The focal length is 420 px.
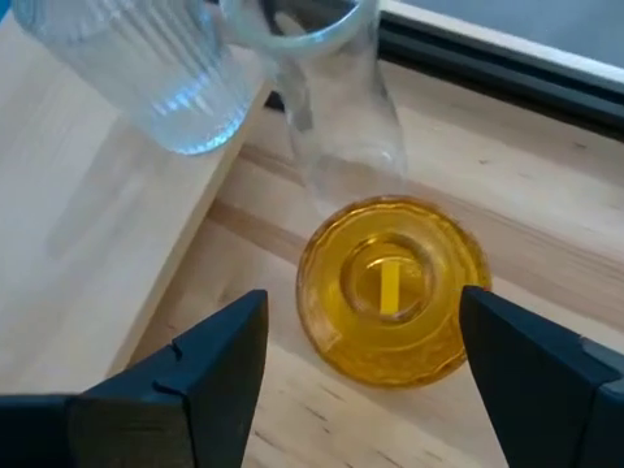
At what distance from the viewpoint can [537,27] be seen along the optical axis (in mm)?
1163

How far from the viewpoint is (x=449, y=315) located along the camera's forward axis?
5.37 inches

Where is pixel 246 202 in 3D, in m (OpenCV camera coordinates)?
(-0.040, -0.020, 0.263)

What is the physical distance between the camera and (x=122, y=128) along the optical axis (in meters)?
0.238

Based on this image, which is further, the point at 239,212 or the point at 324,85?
the point at 239,212

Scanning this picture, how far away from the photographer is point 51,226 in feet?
0.760

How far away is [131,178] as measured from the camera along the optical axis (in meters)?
0.228

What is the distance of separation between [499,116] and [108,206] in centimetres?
22.6

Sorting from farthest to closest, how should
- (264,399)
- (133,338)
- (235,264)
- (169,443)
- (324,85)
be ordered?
(235,264) > (264,399) > (133,338) > (324,85) > (169,443)

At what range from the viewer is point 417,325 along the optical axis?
0.453 ft

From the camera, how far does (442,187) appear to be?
0.239 metres

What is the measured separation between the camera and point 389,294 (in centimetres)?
14.2

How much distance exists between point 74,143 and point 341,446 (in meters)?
0.223

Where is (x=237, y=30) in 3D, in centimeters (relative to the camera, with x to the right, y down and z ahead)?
(-2.2, -5.9, 12.3)

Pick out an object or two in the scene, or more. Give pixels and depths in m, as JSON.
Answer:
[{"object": "amber vase", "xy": [391, 286], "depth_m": 0.143}]

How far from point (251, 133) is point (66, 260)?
13.0 cm

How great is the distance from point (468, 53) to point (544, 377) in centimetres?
22.2

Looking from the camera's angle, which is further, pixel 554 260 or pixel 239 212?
pixel 239 212
